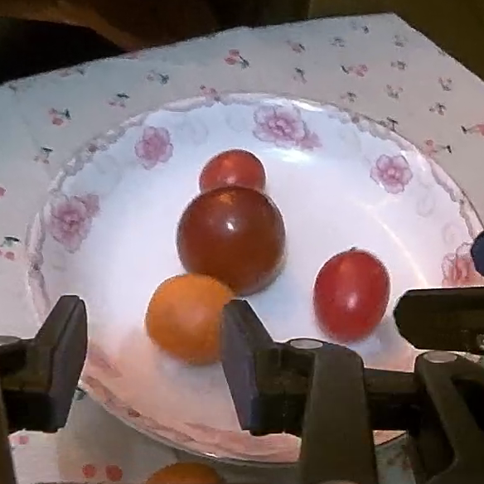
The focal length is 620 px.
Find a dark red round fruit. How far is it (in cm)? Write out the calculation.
Location: (230, 239)
Opposite edges: (182, 212), (284, 261)
Size in the image = √((284 − 182)² + (261 − 212)²) = 113 px
True size ≈ 4.3 cm
Distance = focal length × true size / size in the image = 620 × 4.3 / 113 = 23.6 cm
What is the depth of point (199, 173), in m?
0.285
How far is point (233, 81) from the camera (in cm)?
35.4
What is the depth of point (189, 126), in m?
0.291
